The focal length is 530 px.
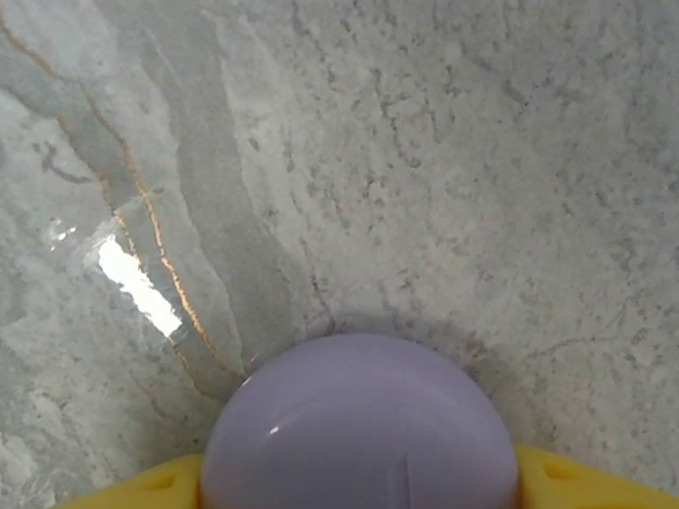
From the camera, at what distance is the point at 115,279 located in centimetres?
9.0

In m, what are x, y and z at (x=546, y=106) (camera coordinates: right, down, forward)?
(0.034, -0.024, 0.087)

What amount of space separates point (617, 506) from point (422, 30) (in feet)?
0.249

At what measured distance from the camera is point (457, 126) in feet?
0.285

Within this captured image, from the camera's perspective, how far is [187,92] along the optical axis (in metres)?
0.087

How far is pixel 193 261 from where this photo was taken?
89 millimetres

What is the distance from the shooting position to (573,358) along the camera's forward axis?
91mm

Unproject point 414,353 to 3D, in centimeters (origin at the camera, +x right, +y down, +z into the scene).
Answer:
(1.1, 1.5, 7.9)

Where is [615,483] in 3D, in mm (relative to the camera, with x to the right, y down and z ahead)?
(40, 33, 73)

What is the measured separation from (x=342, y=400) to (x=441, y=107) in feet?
0.161

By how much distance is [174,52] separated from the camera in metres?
0.086

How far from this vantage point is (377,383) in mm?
74

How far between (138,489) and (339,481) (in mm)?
30

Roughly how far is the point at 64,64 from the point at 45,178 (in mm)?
18

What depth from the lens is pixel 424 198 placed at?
88 mm

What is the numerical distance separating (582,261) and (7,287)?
98 mm

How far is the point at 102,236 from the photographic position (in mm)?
89
